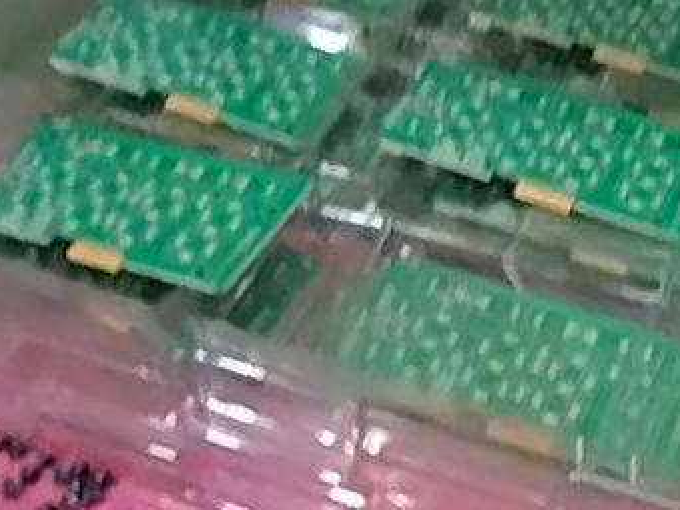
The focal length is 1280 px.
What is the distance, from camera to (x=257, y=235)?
0.344m

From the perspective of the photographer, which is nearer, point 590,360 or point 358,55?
point 590,360

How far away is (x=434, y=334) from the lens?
1.126 ft

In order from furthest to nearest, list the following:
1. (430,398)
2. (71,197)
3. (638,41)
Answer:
(638,41) → (71,197) → (430,398)

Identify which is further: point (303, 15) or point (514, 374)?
point (303, 15)

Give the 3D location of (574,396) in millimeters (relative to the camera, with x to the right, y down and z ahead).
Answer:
(61, 37, 327)

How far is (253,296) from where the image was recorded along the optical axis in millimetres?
363

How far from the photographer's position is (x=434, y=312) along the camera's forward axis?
1.142 feet

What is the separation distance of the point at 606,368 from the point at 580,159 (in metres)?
0.068

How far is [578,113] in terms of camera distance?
387 mm

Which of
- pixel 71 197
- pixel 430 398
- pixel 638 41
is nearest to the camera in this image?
pixel 430 398

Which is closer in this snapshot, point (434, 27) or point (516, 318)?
point (516, 318)

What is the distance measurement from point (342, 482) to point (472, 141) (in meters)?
0.111

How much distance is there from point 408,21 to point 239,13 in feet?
0.188

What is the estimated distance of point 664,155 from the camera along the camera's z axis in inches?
14.70

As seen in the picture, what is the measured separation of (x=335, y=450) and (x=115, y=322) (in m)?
0.076

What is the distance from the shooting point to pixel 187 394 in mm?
324

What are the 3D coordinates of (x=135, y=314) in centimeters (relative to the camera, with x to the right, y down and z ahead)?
(-5.7, 1.6, 36.0)

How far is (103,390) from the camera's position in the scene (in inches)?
13.98

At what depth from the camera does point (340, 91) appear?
1.341ft

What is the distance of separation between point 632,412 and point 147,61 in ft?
0.637

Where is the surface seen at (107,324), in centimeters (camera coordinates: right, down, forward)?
(-6.5, 1.9, 36.3)

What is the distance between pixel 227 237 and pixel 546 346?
9.0cm
